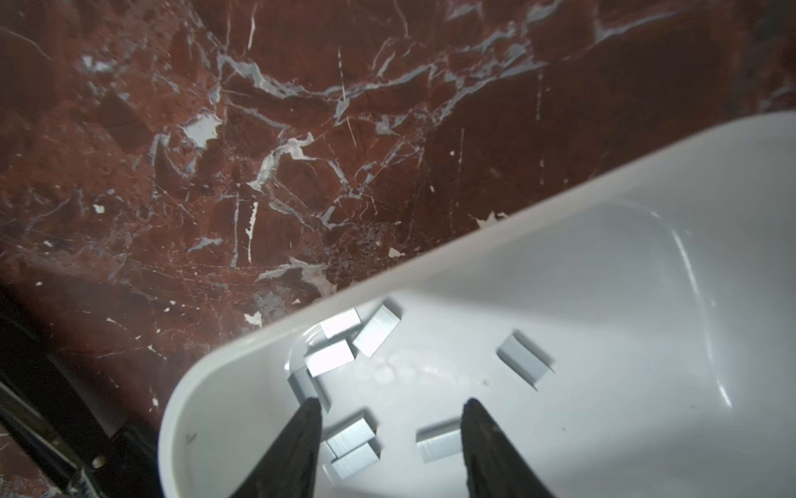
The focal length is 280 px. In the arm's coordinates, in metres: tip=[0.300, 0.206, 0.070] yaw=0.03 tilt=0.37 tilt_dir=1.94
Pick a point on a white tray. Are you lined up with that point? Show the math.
White tray: pixel (603, 345)
Spot straight below the gripper: (398, 336)
Offset right in the image ≈ 0.104 m
Offset up in the image ≈ 0.000 m
Image right, in the arm's axes = (cos(yaw), sin(yaw)) = (cos(0.03), sin(0.03)) = (1.000, 0.030)
Image up, in the arm's axes = (-sin(yaw), cos(yaw)) = (-0.030, 1.000)
Move = offset right × image right + offset up × image up = 0.104 × (1.000, 0.030) + 0.000 × (-0.030, 1.000) = (0.104, 0.003) m
New position = tip + move = (0.300, 0.206) + (0.104, 0.003) = (0.404, 0.209) m
Distance to move = √(0.104² + 0.003²) = 0.104 m
Lined up (within 0.02 m)? 0.104 ≥ 0.02, so no
